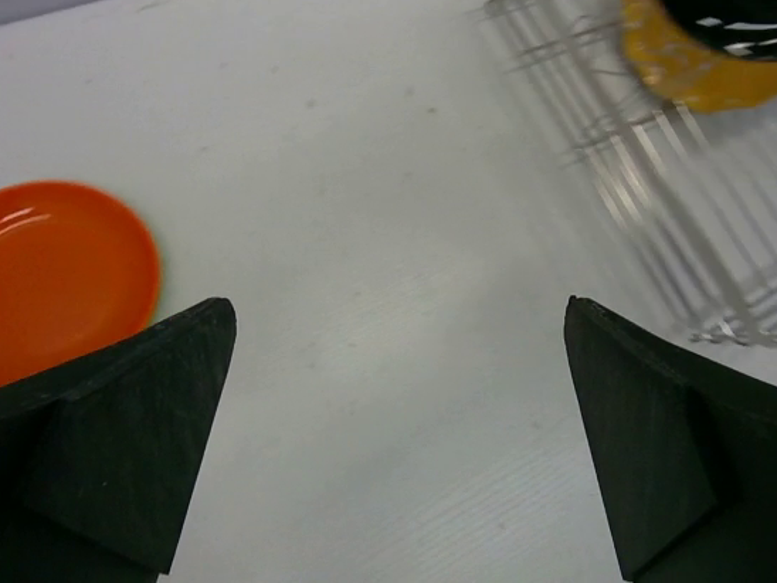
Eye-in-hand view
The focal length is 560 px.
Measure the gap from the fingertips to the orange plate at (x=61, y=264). Distance is 34.2 cm.
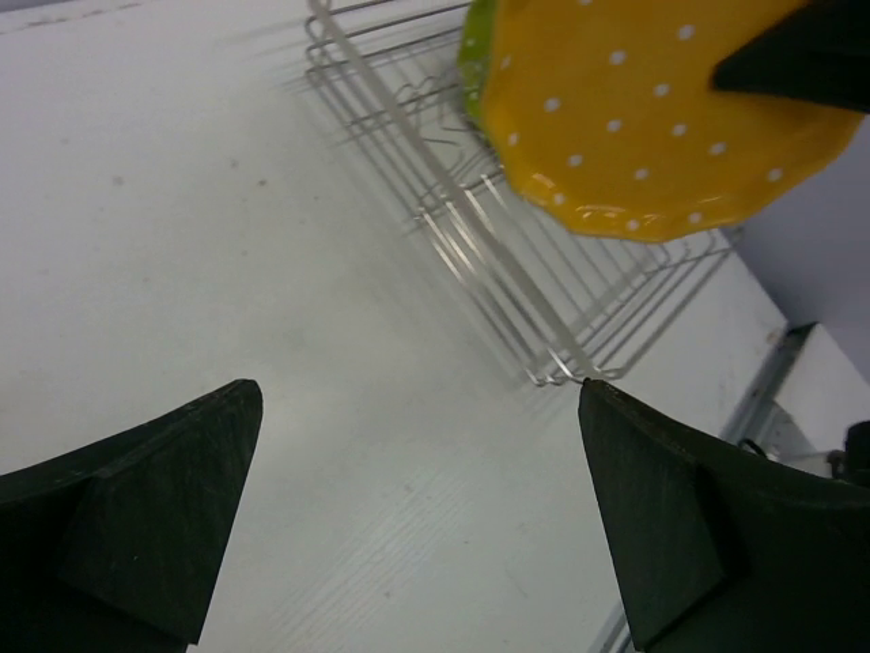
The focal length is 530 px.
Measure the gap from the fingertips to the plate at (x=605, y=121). Distance is 20.6 cm.
